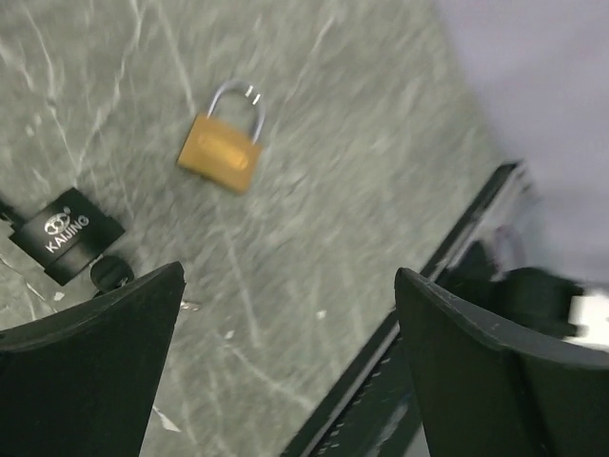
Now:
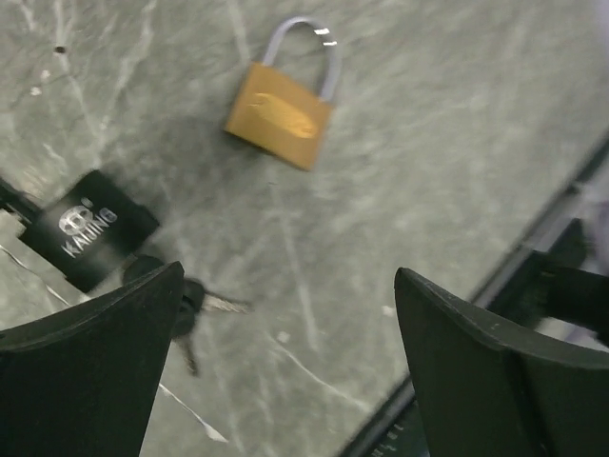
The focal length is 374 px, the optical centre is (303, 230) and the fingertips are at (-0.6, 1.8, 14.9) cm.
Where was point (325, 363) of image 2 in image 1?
[268, 360]
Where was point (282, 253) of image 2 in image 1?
[225, 262]
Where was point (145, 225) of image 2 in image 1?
[112, 231]
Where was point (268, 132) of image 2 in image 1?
[212, 165]
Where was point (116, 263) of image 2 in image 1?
[88, 261]
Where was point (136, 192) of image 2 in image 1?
[105, 208]
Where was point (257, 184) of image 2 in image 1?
[203, 205]
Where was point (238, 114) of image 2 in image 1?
[188, 151]
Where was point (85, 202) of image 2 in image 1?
[65, 209]
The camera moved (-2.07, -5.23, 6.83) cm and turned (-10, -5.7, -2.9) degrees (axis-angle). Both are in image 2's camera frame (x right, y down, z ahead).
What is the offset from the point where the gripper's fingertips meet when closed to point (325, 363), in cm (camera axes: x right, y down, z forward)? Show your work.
Same point in image 1: (268, 360)
Lens distortion: small
Without the rotation = (268, 360) rotated by (10, 5.7, 2.9) degrees = (301, 289)
Parallax in y = 289 − 363 = -74 px
Pixels from centre = 289 − 230 = 59 px
Depth = (focal length × move down − pixels from centre × move ahead) ÷ parallax = (374 × (-5.23) − 59 × 6.83) ÷ (-74) = (-1956.02 − 402.97) ÷ (-74) = -2358.99 ÷ (-74) = 31.9 cm
Right of the camera = (x − centre x) × depth ÷ focal length = (325 − 303) × 31.9 ÷ 374 = 1.9 cm
Down from the camera = (y − centre y) × depth ÷ focal length = (363 − 230) × 31.9 ÷ 374 = 11.3 cm
Offset = (right, down, depth) − fingertips = (1.9, 11.3, 31.9) − (-0.6, 1.8, 14.9) = (2.5, 9.5, 17.0) cm
Between the fingers? no
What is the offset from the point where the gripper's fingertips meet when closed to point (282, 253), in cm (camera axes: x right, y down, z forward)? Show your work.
Same point in image 1: (225, 262)
Lens distortion: small
Without the rotation = (225, 262) rotated by (10, 5.7, 2.9) degrees = (263, 194)
Parallax in y = 194 − 253 = -59 px
Pixels from centre = 194 − 230 = -36 px
Depth = (focal length × move down − pixels from centre × move ahead) ÷ parallax = (374 × (-5.23) − (-36) × 6.83) ÷ (-59) = (-1956.02 − (-245.88)) ÷ (-59) = -1710.14 ÷ (-59) = 29.0 cm
Right of the camera = (x − centre x) × depth ÷ focal length = (282 − 303) × 29.0 ÷ 374 = -1.6 cm
Down from the camera = (y − centre y) × depth ÷ focal length = (253 − 230) × 29.0 ÷ 374 = 1.8 cm
Offset = (right, down, depth) − fingertips = (-1.6, 1.8, 29.0) − (-0.6, 1.8, 14.9) = (-1.0, 0.0, 14.1) cm
Between the fingers? no
